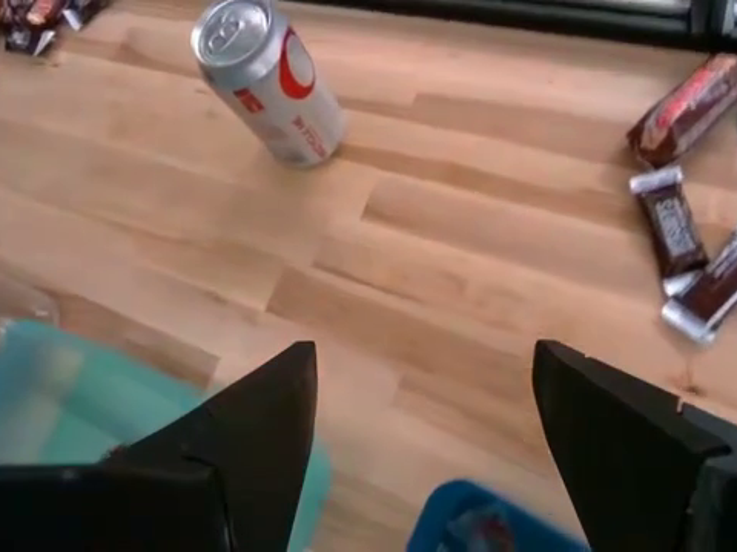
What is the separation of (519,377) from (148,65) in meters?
0.453

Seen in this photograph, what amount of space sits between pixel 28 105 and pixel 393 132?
40.7cm

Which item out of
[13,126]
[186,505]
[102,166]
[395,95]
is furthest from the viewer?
[13,126]

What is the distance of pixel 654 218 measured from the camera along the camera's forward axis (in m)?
0.308

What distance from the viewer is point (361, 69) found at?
417 millimetres

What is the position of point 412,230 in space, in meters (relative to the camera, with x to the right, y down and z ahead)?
(0.032, -0.033, 0.365)

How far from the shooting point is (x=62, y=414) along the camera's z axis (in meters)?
0.407

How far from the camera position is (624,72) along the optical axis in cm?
35.0

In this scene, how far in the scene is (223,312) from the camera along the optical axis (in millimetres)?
391

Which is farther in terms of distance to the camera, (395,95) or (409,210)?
(395,95)

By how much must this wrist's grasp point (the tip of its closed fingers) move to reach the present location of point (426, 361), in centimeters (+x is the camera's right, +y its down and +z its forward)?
(2.5, 3.9, 22.6)

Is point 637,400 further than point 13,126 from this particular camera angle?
No

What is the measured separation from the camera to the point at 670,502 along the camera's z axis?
0.062 metres

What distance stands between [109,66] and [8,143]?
0.436ft

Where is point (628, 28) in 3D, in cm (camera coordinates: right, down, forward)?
(18.7, -17.8, 34.8)

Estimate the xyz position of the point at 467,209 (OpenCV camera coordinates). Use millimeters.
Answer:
(72, -48, 356)

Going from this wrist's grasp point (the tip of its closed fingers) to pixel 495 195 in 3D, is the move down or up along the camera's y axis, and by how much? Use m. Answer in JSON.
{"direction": "up", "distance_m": 0.076}

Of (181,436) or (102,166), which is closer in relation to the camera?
(181,436)

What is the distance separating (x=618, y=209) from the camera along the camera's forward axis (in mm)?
325

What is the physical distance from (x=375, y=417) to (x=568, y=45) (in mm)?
309

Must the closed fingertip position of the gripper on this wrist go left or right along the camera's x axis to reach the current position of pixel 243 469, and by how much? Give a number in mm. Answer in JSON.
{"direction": "left", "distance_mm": 31}

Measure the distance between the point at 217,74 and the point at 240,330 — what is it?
0.182m

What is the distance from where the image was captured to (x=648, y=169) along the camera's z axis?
32.6 cm

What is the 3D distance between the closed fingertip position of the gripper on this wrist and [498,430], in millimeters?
226

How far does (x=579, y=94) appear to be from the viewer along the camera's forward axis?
0.356 metres

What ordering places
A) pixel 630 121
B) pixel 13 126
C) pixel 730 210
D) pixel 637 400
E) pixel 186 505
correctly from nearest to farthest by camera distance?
1. pixel 186 505
2. pixel 637 400
3. pixel 730 210
4. pixel 630 121
5. pixel 13 126

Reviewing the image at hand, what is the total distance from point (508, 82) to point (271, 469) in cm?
36.9
